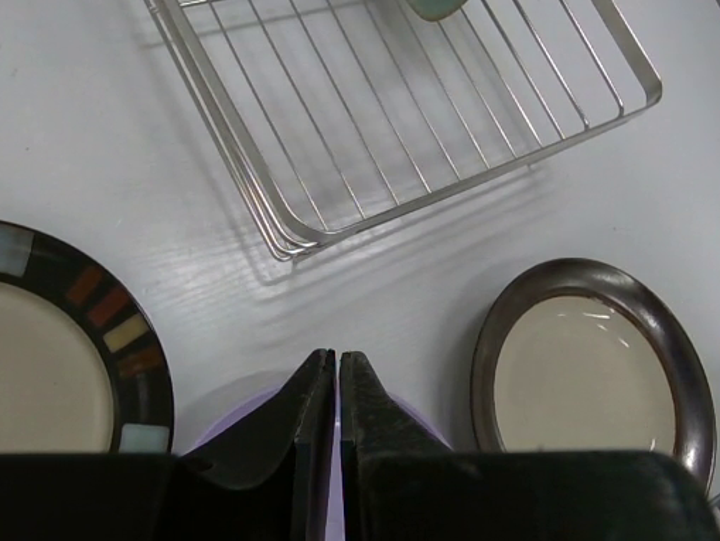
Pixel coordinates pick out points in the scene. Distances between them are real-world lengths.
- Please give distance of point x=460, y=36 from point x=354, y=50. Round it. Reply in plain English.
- Straight line: 11 centimeters.
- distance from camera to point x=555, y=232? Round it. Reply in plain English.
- Close to 47 centimeters.
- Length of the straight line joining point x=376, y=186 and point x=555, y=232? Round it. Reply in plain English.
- About 16 centimeters.
